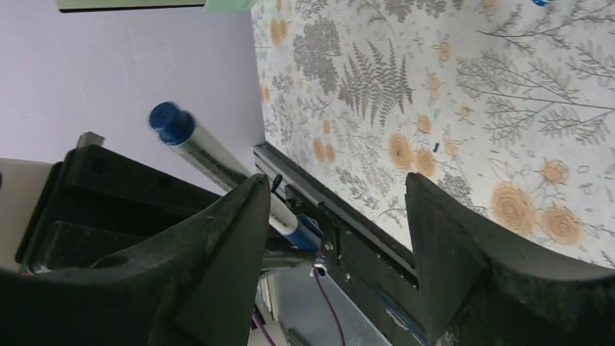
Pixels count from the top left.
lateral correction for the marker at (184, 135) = Left
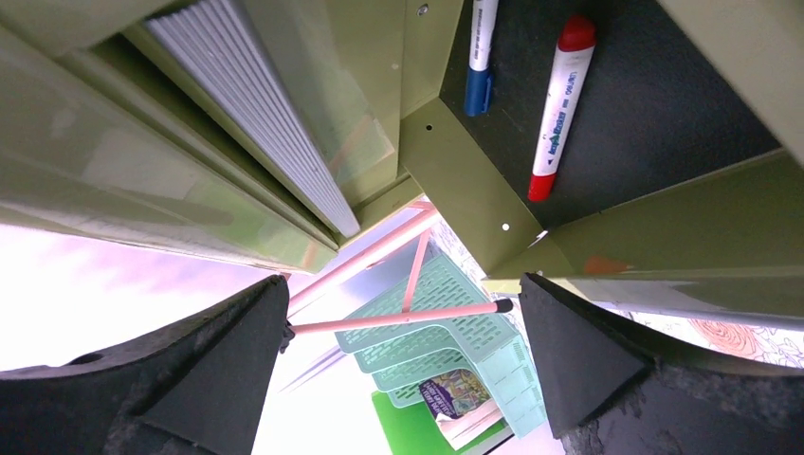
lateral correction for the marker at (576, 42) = Right
